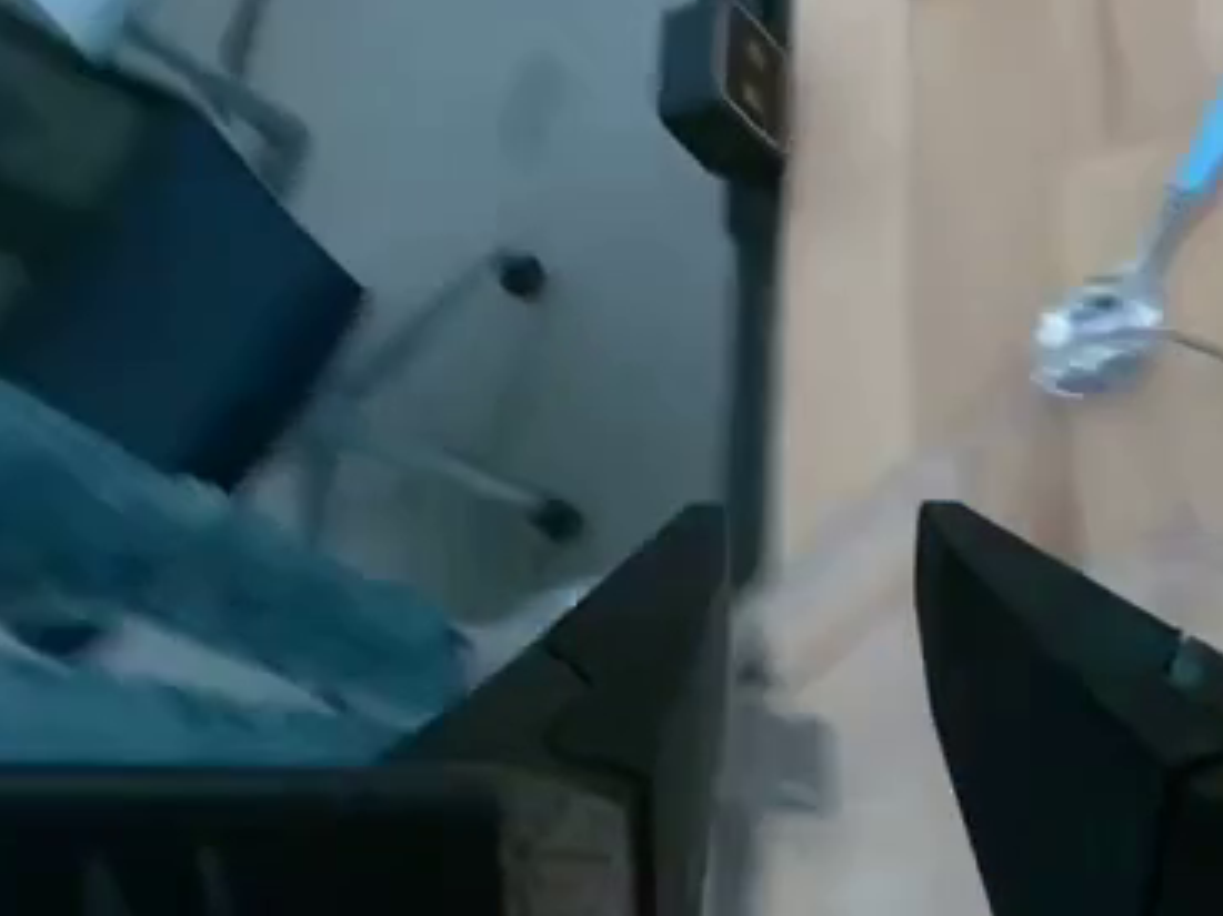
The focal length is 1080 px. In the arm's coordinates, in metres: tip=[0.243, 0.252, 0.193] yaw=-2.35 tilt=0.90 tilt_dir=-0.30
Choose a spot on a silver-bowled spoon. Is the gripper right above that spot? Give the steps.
Silver-bowled spoon: at (1098, 334)
Going straight down, the gripper lands at: (1160, 710)
Offset right in the image ≈ 0.000 m
Offset up in the image ≈ 0.100 m
Image right, in the arm's axes = (cos(yaw), sin(yaw)) = (cos(-2.35), sin(-2.35)) = (-0.703, -0.711)
Image up, in the arm's axes = (-sin(yaw), cos(yaw)) = (0.711, -0.703)
Move = offset right × image right + offset up × image up = 0.000 × (-0.703, -0.711) + 0.100 × (0.711, -0.703) = (0.071, -0.070) m
New position = tip + move = (0.243, 0.252) + (0.071, -0.070) = (0.314, 0.182) m
Distance to move = √(0.071² + (-0.070)²) = 0.100 m
Lined up (within 0.02 m)? 0.100 ≥ 0.02, so no
